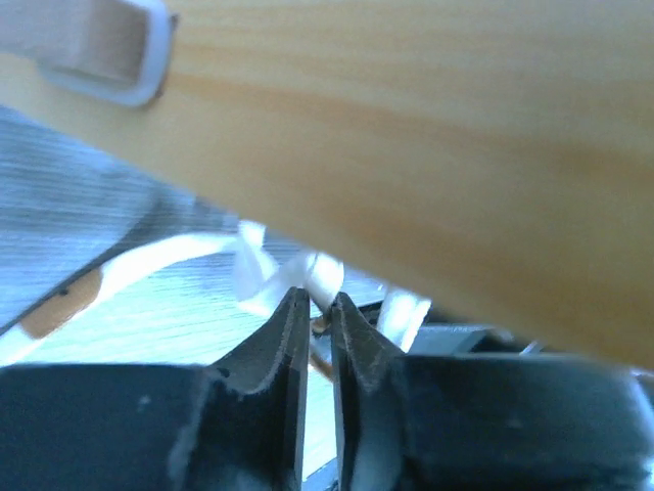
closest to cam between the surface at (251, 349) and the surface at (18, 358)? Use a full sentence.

From the camera's viewpoint, the closer of the surface at (251, 349) and the surface at (18, 358) is the surface at (251, 349).

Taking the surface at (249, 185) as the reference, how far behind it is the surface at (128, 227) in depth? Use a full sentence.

Behind the surface at (249, 185), at a greater camera distance, sits the surface at (128, 227), by 0.109 meters.

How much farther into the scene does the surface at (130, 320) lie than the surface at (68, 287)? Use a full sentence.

The surface at (130, 320) is farther from the camera than the surface at (68, 287) by 0.025 meters.

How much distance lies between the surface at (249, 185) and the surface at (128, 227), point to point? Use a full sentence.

The surface at (249, 185) and the surface at (128, 227) sit about 0.128 meters from each other.

